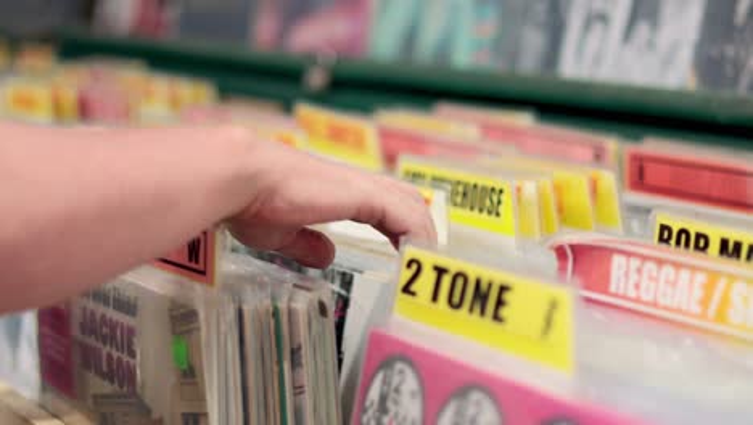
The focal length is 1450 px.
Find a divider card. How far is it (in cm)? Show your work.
Location: (489, 306)
Opposite edges: (399, 274), (573, 337)
Span in the image = sqrt((573 - 399)^2 + (337 - 274)^2) = 185 px
Physical span ≈ 13.5 cm
Depth = focal length * physical span / span in the image = 1450 * 13.5 / 185 = 105.8 cm
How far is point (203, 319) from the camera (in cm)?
120.0
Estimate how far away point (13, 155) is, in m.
0.946
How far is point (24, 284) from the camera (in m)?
0.956
